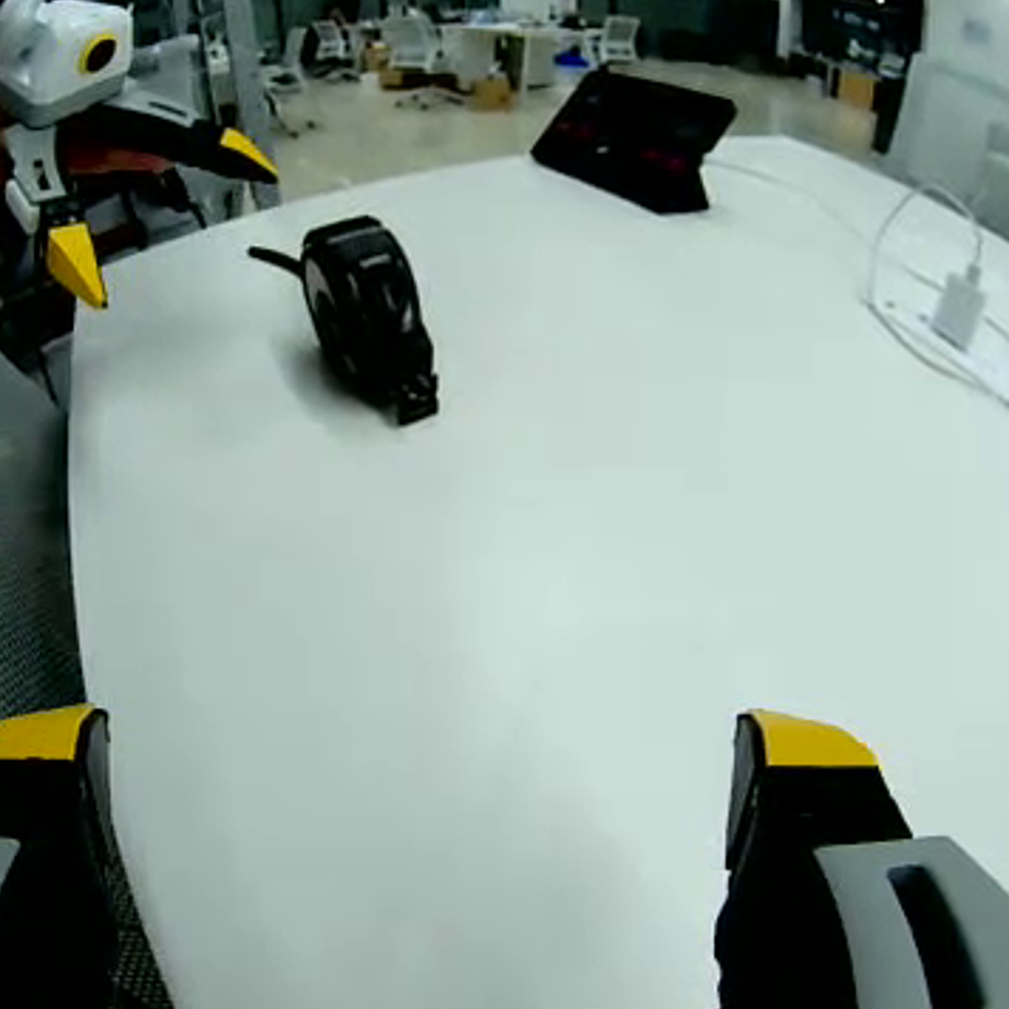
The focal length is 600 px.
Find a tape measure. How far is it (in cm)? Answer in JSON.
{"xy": [372, 313], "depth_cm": 29.6}
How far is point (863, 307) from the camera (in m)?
0.366
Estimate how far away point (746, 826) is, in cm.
7.4
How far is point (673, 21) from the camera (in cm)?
429.4
